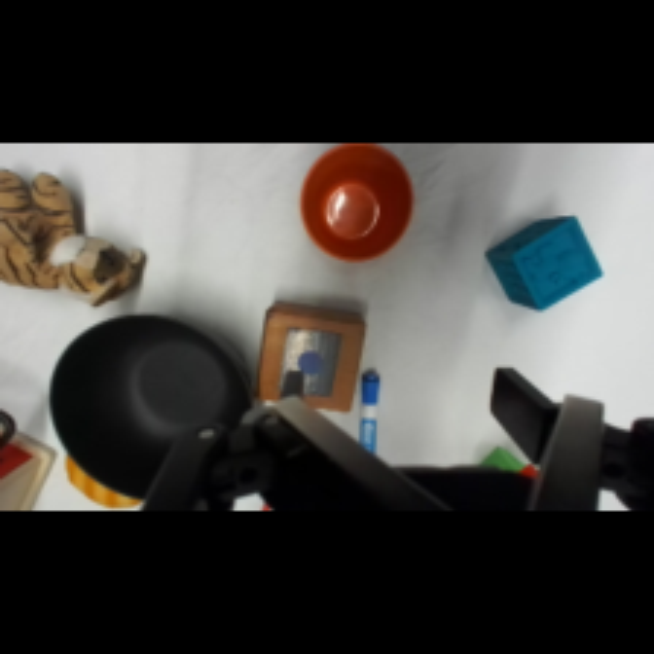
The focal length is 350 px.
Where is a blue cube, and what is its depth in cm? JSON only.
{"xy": [547, 261], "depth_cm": 28.1}
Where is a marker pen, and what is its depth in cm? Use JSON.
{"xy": [372, 383], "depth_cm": 34.5}
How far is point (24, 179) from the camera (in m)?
0.321
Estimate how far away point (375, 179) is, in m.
0.293
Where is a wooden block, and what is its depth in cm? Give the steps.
Pixel: (337, 340)
Edges: (263, 349), (356, 363)
Span in the image = √((356 - 263)² + (363 - 349)²) = 94 px
Real span ≈ 8.3 cm
Depth = focal length · real span / span in the image = 350 · 8.3 / 94 = 30.9 cm
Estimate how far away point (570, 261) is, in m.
0.281
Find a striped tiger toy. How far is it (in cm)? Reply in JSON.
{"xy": [42, 246], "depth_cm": 29.4}
